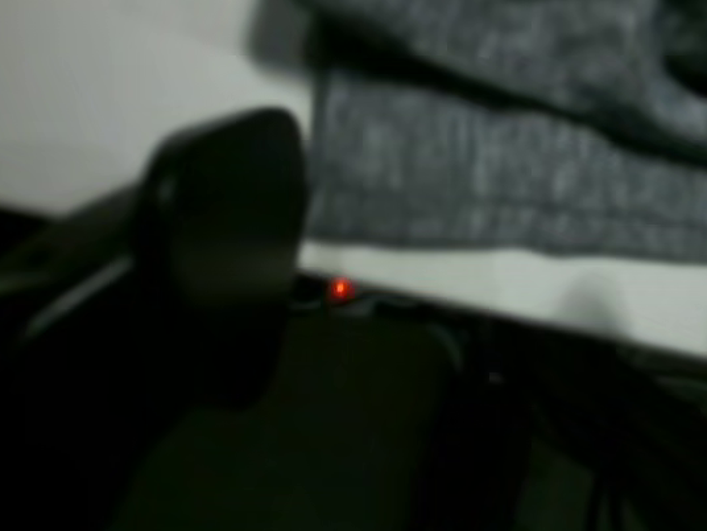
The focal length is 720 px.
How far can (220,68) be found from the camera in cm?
14.0

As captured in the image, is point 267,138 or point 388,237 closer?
point 267,138

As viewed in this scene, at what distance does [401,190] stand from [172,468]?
0.739 m

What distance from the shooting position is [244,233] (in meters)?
0.090

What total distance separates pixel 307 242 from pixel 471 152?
3.7 centimetres

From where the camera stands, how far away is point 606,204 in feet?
0.498

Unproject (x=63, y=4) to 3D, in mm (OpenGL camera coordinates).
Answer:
(-48, 45, -136)

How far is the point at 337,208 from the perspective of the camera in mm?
146

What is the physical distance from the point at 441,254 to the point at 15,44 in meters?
0.084

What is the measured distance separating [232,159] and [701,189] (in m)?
0.115

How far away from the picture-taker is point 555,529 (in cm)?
86.5

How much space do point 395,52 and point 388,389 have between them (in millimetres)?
708

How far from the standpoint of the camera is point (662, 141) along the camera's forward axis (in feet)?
0.488

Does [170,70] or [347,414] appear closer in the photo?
[170,70]

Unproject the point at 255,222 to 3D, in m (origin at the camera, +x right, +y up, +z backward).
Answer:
(-0.011, 0.005, -0.092)

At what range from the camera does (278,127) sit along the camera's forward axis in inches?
3.74

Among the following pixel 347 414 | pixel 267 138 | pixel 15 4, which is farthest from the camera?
pixel 347 414

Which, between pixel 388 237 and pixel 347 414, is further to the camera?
pixel 347 414

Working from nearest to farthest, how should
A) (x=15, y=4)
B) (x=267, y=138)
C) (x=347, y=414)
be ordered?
(x=267, y=138), (x=15, y=4), (x=347, y=414)

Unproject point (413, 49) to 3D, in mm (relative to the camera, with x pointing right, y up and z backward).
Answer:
(11, 41, -134)

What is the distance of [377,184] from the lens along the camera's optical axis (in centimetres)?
14.5

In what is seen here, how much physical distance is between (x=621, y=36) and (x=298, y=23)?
0.214 feet

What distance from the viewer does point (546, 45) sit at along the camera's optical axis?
14.0 cm
